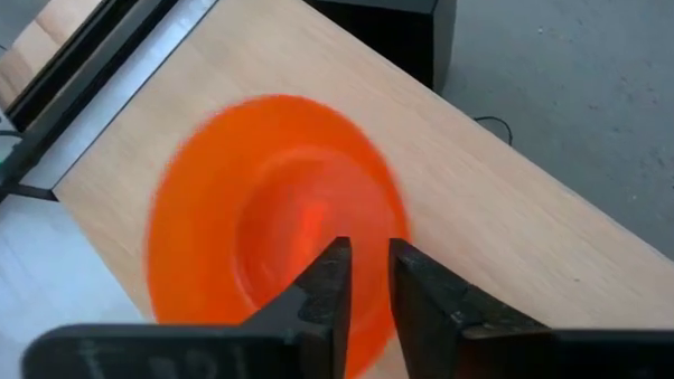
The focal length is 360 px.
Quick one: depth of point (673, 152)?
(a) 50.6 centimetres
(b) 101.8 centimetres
(b) 101.8 centimetres
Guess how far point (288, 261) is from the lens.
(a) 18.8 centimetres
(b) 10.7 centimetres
(a) 18.8 centimetres
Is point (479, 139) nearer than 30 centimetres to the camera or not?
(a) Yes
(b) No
(a) Yes
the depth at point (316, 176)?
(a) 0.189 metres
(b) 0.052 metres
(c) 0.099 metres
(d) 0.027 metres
(a) 0.189 metres
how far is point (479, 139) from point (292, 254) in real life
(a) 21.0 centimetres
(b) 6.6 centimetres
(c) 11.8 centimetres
(c) 11.8 centimetres
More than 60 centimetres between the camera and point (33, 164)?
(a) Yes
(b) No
(b) No
